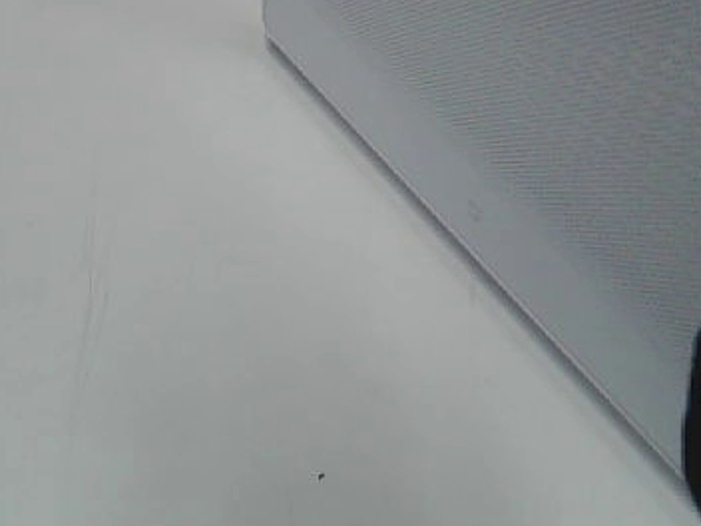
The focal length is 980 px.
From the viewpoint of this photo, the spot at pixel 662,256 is 13.8 inches away.
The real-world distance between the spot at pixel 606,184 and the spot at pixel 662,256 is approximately 1.2 inches.
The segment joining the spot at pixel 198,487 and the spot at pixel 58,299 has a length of 4.3 inches.
